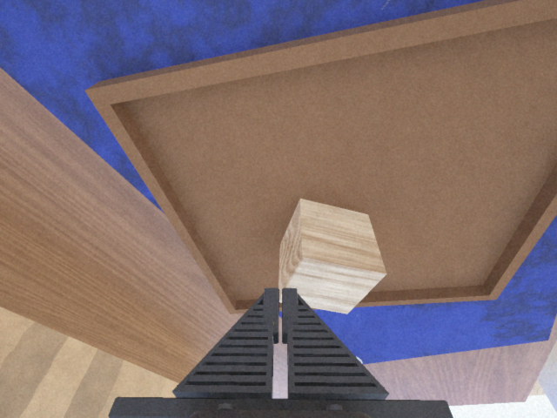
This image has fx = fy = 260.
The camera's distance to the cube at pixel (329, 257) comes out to 13.4 centimetres.
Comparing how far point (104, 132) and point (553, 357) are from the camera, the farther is point (553, 357).
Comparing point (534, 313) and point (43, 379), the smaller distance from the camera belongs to point (534, 313).
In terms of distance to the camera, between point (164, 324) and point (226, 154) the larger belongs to point (164, 324).
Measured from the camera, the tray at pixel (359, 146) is 13.8 centimetres away.
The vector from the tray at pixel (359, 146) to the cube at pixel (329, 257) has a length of 6.0 centimetres.
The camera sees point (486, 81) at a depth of 11.5 centimetres.
